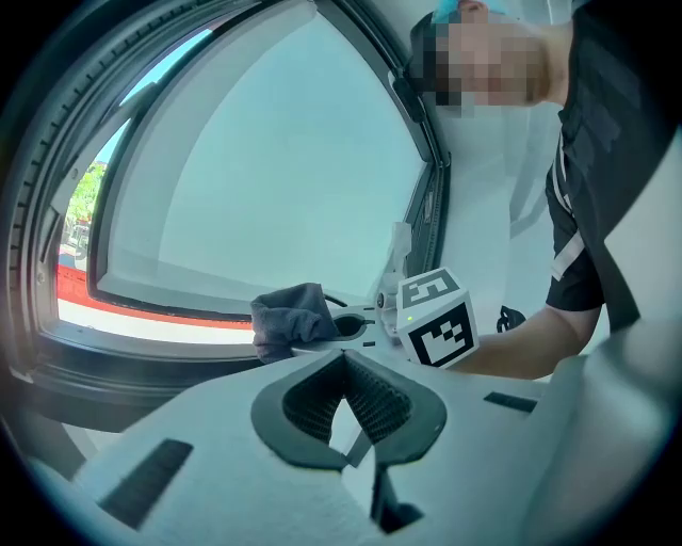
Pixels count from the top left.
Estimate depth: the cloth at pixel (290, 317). ~16.0 cm
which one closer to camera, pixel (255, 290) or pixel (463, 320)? pixel (463, 320)
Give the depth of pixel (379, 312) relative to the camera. ~17.5 cm
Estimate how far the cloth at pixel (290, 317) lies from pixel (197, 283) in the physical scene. ~21.5 cm
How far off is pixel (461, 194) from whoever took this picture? ~56.9 cm
